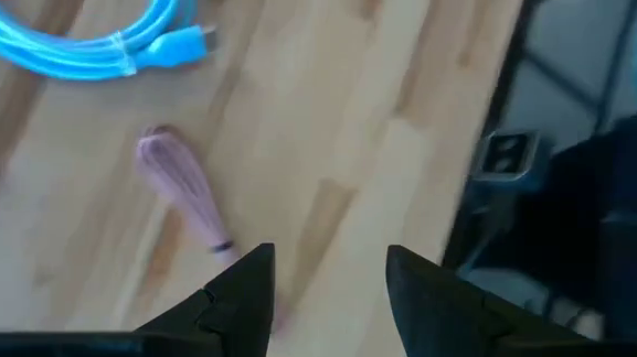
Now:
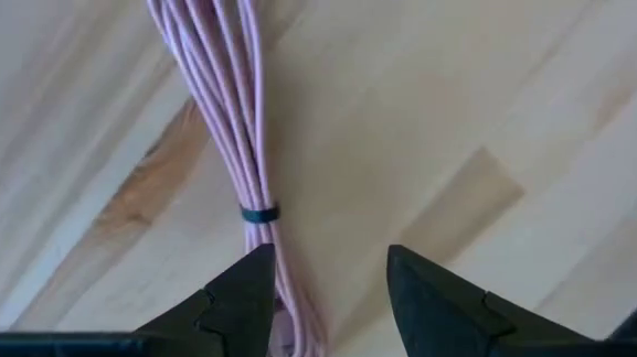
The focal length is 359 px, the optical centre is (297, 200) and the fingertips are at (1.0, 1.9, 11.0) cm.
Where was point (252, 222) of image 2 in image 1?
[219, 251]
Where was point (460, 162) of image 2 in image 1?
[315, 189]
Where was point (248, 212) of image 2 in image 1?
[216, 246]
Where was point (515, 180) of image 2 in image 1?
[346, 186]
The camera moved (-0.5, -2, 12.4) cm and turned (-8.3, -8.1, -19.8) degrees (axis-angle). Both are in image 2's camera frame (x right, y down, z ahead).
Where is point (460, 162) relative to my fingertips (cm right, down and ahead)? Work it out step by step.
Same point in image 1: (315, 189)
Lens distortion: small
With the camera's turn undone = (315, 189) rotated by (8.3, 8.1, 19.8) degrees = (378, 153)
Parallax in x = 378 - 460 = -82 px
Pixels from centre = 378 - 297 = 81 px
Depth = (focal length · move right - pixels from centre · move ahead) / parallax = (359 · (-0.5) - 81 · 12.4) / (-82) = (-179.5 - 1004.4) / (-82) = -1183.9 / (-82) = 14.4 cm
Right of the camera = (x - centre x) · depth / focal length = (460 - 297) · 14.4 / 359 = 6.5 cm
Down from the camera = (y - centre y) · depth / focal length = (162 - 200) · 14.4 / 359 = -1.5 cm
Offset = (right, down, depth) - fingertips = (6.5, -1.5, 14.4) - (1.0, 1.9, 11.0) = (5.5, -3.4, 3.4) cm
Between the fingers? no
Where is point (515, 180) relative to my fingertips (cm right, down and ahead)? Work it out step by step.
Same point in image 1: (346, 186)
Lens distortion: small
With the camera's turn undone = (346, 186) rotated by (8.3, 8.1, 19.8) degrees = (410, 160)
Parallax in x = 410 - 515 = -105 px
Pixels from centre = 410 - 297 = 113 px
Depth = (focal length · move right - pixels from centre · move ahead) / parallax = (359 · (-0.5) - 113 · 12.4) / (-105) = (-179.5 - 1401.2) / (-105) = -1580.7 / (-105) = 15.1 cm
Right of the camera = (x - centre x) · depth / focal length = (515 - 297) · 15.1 / 359 = 9.2 cm
Down from the camera = (y - centre y) · depth / focal length = (180 - 200) · 15.1 / 359 = -0.8 cm
Offset = (right, down, depth) - fingertips = (9.2, -0.8, 15.1) - (1.0, 1.9, 11.0) = (8.2, -2.7, 4.1) cm
Between the fingers? no
